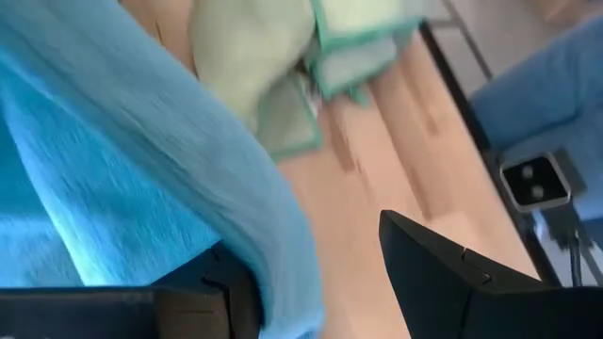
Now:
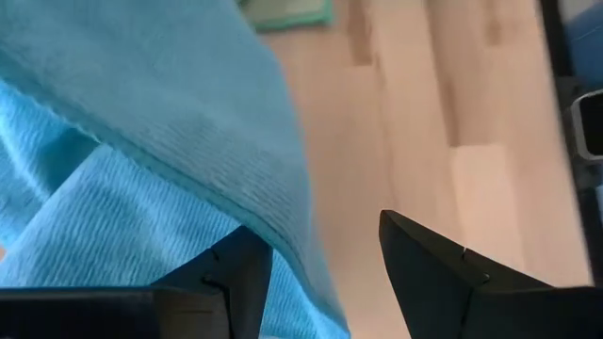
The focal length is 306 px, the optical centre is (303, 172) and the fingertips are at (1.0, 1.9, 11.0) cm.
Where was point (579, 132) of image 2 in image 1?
[509, 191]
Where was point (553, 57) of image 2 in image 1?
[475, 138]
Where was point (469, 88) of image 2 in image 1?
[427, 171]
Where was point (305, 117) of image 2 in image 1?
[317, 224]
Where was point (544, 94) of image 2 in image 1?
[477, 167]
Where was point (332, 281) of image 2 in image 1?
out of view
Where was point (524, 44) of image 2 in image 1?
[454, 131]
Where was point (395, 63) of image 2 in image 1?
[371, 164]
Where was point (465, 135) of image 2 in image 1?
[434, 210]
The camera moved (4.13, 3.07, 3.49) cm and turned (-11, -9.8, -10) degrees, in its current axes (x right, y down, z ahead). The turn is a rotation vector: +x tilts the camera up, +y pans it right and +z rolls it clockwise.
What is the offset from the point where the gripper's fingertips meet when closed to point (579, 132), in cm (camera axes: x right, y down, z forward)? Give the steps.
Match in image 1: (509, 191)
Lens distortion: small
Without the rotation = (509, 191) rotated by (11, 9.8, 10) degrees = (592, 176)
Parallax in y = 176 - 132 = 44 px
Pixels from centre = 176 - 172 = 4 px
Depth = (focal length * move down - pixels from centre * move ahead) / parallax = (306 * 3.07 - 4 * 3.49) / 44 = (939.42 - 13.96) / 44 = 925.46 / 44 = 21.0 cm
Right of the camera: about 19.2 cm
Down from the camera: about -2.8 cm
Offset = (right, down, depth) - fingertips = (19.2, -2.8, 21.0) - (1.0, 1.9, 11.0) = (18.2, -4.7, 10.0) cm
Would the fingertips close on that exact spot? no
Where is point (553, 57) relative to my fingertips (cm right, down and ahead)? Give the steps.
Match in image 1: (475, 138)
Lens distortion: small
Without the rotation = (475, 138) rotated by (11, 9.8, 10) degrees = (569, 109)
Parallax in y = 109 - 57 = 52 px
Pixels from centre = 109 - 172 = -63 px
Depth = (focal length * move down - pixels from centre * move ahead) / parallax = (306 * 3.07 - (-63) * 3.49) / 52 = (939.42 - (-219.87)) / 52 = 1159.29 / 52 = 22.3 cm
Right of the camera: about 18.5 cm
Down from the camera: about -8.5 cm
Offset = (right, down, depth) - fingertips = (18.5, -8.5, 22.3) - (1.0, 1.9, 11.0) = (17.5, -10.4, 11.3) cm
Would the fingertips close on that exact spot? no
